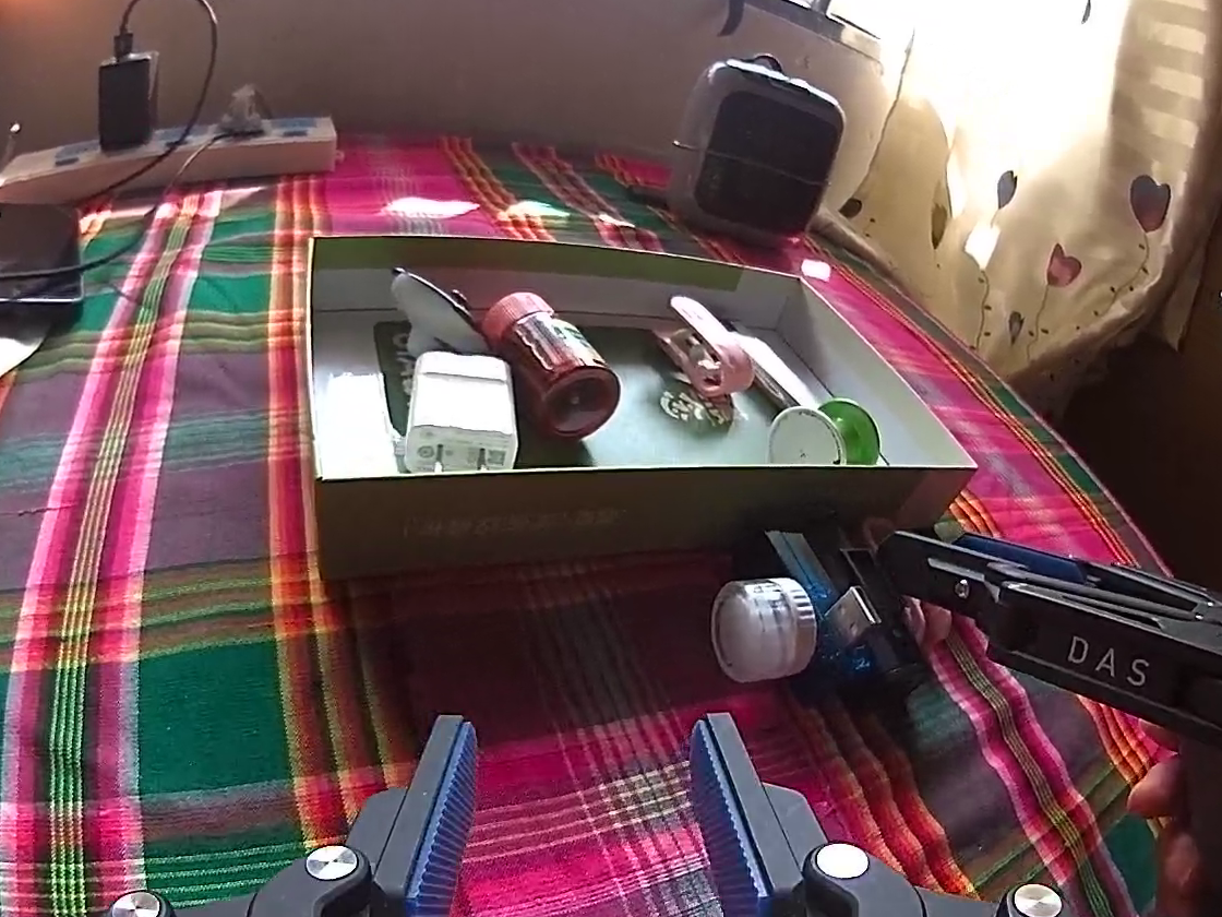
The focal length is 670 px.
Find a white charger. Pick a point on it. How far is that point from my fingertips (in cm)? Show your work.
Where the fingertips would meet: pixel (577, 734), depth ≈ 13.1 cm
White charger: pixel (462, 396), depth ≈ 20.0 cm
Ahead = object depth − fingertip depth = 20.0 − 13.1 = 6.9 cm
Right of the fingertips ≈ -3.5 cm
Down from the fingertips ≈ -8.5 cm
Straight-line distance = √(ahead² + right² + down²) = √(6.9² + (-3.5)² + (-8.5)²) = 11.5 cm
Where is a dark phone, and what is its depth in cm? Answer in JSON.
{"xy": [56, 293], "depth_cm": 20.8}
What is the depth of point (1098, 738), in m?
0.20
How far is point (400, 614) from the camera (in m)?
0.17
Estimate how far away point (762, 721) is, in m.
0.17
